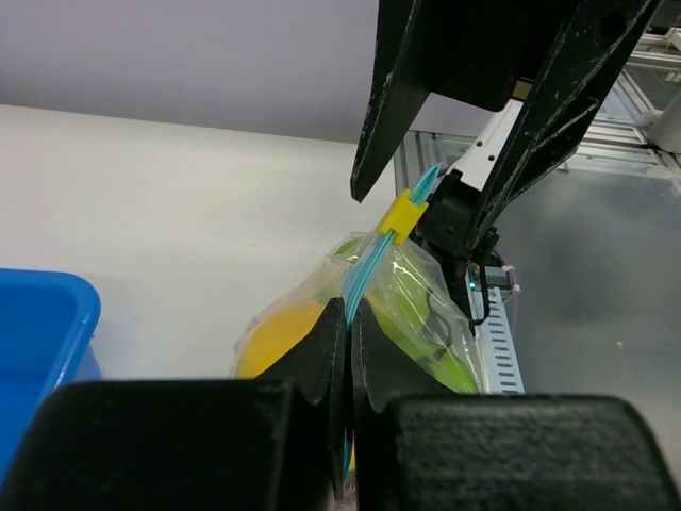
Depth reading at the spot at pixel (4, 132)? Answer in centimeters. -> 62.4 centimetres.
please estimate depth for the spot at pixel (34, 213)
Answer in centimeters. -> 53.6 centimetres.
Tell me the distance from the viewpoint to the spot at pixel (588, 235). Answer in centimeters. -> 62.9 centimetres.
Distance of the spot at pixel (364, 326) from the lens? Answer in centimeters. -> 11.7 centimetres.
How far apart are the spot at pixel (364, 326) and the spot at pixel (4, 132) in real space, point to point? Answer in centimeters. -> 75.7 centimetres.
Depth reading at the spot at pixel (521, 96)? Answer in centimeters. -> 18.7 centimetres.
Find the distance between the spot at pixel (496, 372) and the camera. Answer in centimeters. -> 47.2 centimetres.
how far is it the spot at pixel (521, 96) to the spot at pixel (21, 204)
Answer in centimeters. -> 61.9 centimetres.
